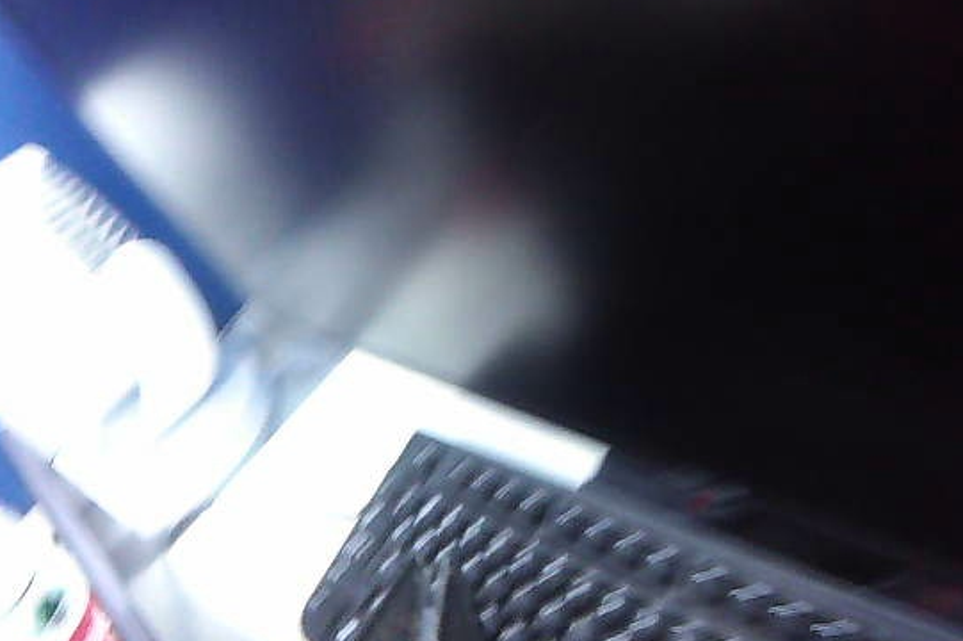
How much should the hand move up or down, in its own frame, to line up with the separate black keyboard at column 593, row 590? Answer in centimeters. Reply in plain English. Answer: A correction of 28 cm down.
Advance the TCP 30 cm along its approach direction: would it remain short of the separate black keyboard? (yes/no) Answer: no
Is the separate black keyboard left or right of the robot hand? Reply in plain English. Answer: I'd say right.
